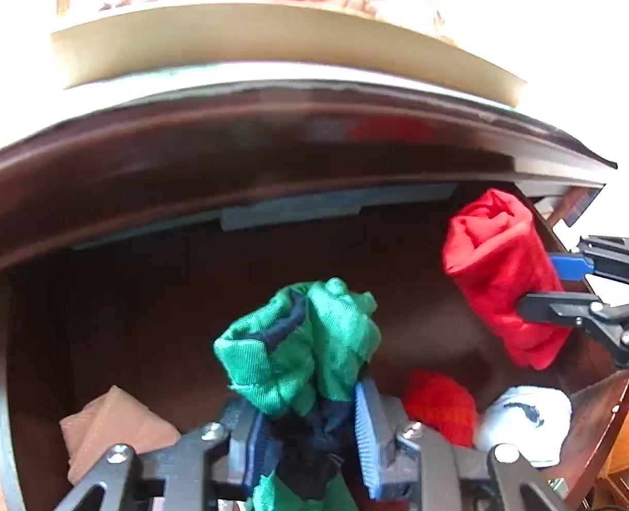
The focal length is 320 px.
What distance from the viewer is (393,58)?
0.120 meters

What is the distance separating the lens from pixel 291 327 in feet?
0.308

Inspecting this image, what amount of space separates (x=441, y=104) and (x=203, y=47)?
92 millimetres

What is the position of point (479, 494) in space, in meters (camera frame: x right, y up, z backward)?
(0.042, -0.058, -0.054)

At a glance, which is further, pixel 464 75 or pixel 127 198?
pixel 464 75

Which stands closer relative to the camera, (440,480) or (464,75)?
(440,480)

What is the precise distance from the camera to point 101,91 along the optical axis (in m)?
0.066

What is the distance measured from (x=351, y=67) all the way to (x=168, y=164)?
0.082 m

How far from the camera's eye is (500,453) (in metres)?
0.058

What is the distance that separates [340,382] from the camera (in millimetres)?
97

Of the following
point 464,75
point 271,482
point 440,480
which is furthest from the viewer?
point 464,75

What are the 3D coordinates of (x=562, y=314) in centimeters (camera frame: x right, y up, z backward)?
(13.5, -2.7, -13.0)

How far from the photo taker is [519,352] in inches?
6.31

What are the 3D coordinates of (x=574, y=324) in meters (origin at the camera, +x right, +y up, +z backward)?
(0.144, -0.032, -0.127)

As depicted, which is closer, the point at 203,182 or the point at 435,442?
the point at 435,442

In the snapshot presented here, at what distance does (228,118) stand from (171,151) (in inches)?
0.70

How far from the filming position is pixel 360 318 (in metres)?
0.101

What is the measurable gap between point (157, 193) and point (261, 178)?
35 millimetres

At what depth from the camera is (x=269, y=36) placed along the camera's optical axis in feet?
0.317

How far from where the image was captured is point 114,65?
0.080 metres

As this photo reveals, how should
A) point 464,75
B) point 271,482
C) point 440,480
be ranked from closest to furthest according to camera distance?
point 440,480, point 271,482, point 464,75

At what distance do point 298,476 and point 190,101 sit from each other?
0.383 ft

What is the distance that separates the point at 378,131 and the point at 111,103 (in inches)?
3.35
